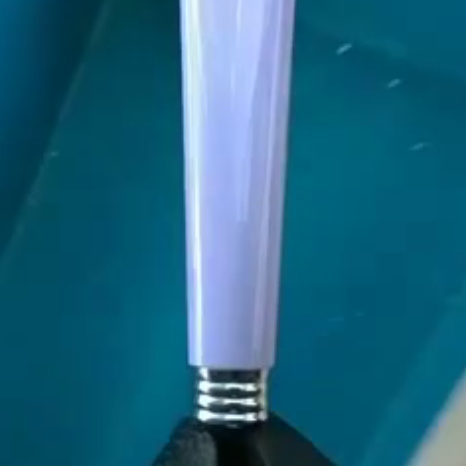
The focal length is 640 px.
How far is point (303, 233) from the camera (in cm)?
22.5
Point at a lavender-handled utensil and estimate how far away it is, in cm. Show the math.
Pixel: (235, 176)
Edge pixels: (186, 197), (283, 197)
Size in the image = 283 - 186 = 97 px
Actual size ~ 1.4 cm
Depth = focal length * actual size / size in the image = 640 * 1.4 / 97 = 9.2 cm
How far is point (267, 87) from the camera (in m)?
0.09
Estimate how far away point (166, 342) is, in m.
0.25
